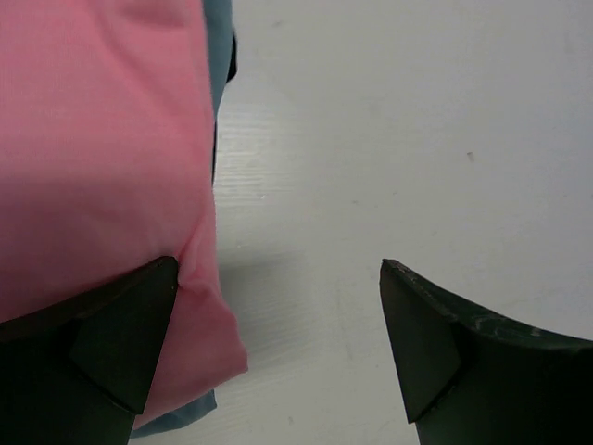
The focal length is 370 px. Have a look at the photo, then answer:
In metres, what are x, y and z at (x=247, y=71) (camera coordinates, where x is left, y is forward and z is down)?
(0.027, 0.236, -0.100)

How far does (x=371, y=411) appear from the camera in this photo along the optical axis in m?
0.296

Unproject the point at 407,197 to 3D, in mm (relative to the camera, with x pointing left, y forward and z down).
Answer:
(-96, 297, -24)

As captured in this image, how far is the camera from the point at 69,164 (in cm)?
12.3

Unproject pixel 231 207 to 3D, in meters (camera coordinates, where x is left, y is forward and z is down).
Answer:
(0.038, 0.237, -0.012)

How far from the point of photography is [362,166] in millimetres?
277

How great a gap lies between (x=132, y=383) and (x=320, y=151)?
0.639ft

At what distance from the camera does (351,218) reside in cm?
27.6

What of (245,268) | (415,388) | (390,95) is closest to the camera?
(415,388)

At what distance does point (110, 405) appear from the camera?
0.323 feet

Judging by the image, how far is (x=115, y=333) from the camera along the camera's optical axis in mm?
101

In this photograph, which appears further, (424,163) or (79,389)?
(424,163)

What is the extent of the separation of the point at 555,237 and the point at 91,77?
1.458 feet

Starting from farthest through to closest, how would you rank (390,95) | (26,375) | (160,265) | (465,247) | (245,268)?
(465,247)
(390,95)
(245,268)
(160,265)
(26,375)

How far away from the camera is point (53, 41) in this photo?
0.125 m

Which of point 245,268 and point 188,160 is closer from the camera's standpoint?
point 188,160

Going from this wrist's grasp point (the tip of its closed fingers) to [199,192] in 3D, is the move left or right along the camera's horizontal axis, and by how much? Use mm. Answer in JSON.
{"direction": "left", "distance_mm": 31}

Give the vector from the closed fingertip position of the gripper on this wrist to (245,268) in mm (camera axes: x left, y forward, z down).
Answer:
(24, 94, 12)

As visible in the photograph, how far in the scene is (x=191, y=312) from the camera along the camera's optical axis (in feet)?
0.501

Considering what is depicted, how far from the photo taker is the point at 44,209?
0.121 metres

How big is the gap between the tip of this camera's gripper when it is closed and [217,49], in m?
0.107

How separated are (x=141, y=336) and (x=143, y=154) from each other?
6.5 centimetres

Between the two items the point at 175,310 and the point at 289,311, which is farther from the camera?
the point at 289,311

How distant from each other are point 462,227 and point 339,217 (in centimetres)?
13.1

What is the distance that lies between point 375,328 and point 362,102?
0.177 m

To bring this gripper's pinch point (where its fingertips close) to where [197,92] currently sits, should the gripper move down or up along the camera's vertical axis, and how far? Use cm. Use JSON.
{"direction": "up", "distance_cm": 7.0}

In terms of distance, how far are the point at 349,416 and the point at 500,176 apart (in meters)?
0.257
